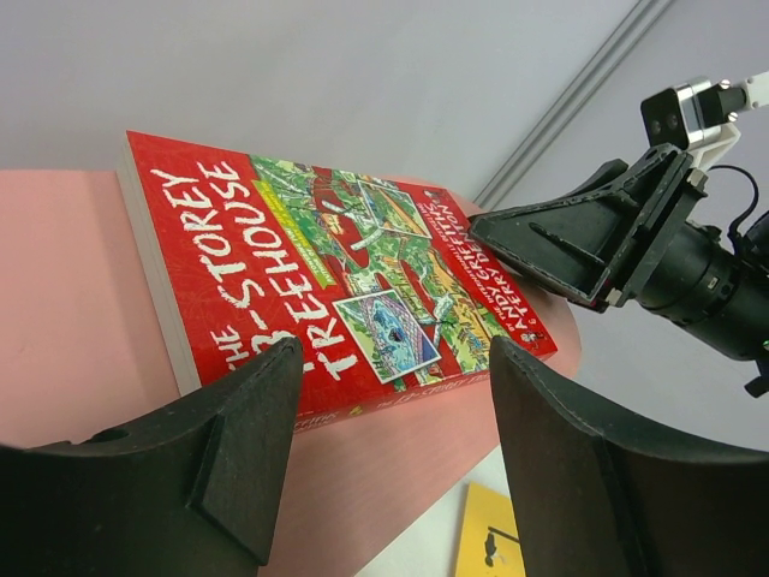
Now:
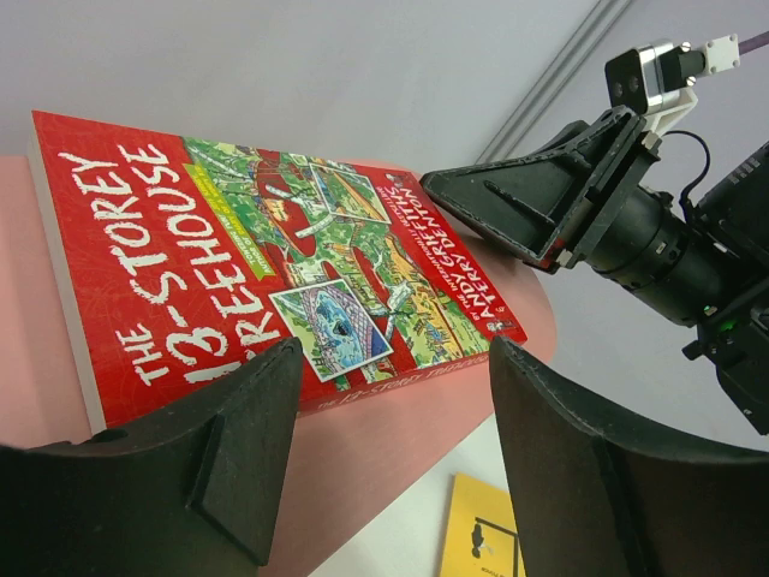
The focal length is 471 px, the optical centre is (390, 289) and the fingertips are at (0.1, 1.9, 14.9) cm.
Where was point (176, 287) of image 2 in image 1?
[255, 294]
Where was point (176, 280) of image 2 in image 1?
[254, 287]
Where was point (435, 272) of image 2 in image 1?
[473, 285]
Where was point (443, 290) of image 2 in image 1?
[481, 302]
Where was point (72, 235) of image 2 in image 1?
[168, 244]
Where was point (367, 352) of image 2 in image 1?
[418, 358]
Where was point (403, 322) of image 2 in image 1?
[448, 331]
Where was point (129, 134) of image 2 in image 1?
[205, 151]
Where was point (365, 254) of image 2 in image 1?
[411, 266]
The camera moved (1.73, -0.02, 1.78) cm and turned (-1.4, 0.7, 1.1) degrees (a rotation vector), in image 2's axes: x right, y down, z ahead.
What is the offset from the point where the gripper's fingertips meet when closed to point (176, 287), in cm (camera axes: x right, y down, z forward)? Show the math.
In image 1: (255, 294)
Lens distortion: small
With the camera's turn undone = (255, 294) rotated by (1.4, -0.7, -1.1) degrees = (249, 285)
Shift in x = 249 - 176 = 73 px
Pixels from centre = 249 - 390 = -141 px
Depth = (focal length * move right - pixels from centre * move ahead) / shift = (471 * 1.73 - (-141) * 1.78) / 73 = (814.83 - (-250.98)) / 73 = 1065.81 / 73 = 14.6 cm
Right of the camera = (x - centre x) * depth / focal length = (176 - 390) * 14.6 / 471 = -6.6 cm
Down from the camera = (y - centre y) * depth / focal length = (287 - 289) * 14.6 / 471 = -0.1 cm
From the fingertips = (right, down, depth) - fingertips = (-6.6, -0.1, 14.6) - (0.1, 1.9, 14.9) = (-6.7, -2.0, -0.3) cm
Between the fingers? no
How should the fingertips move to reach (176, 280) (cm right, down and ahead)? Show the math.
In image 1: (254, 287)
Lens distortion: small
With the camera's turn undone = (254, 287) rotated by (1.4, -0.7, -1.1) degrees = (248, 278)
Shift in x = 248 - 176 = 72 px
Pixels from centre = 248 - 390 = -142 px
Depth = (focal length * move right - pixels from centre * move ahead) / shift = (471 * 1.73 - (-142) * 1.78) / 72 = (814.83 - (-252.76)) / 72 = 1067.59 / 72 = 14.8 cm
Right of the camera = (x - centre x) * depth / focal length = (176 - 390) * 14.8 / 471 = -6.7 cm
Down from the camera = (y - centre y) * depth / focal length = (280 - 289) * 14.8 / 471 = -0.3 cm
From the fingertips = (right, down, depth) - fingertips = (-6.7, -0.3, 14.8) - (0.1, 1.9, 14.9) = (-6.8, -2.2, -0.1) cm
Between the fingers? no
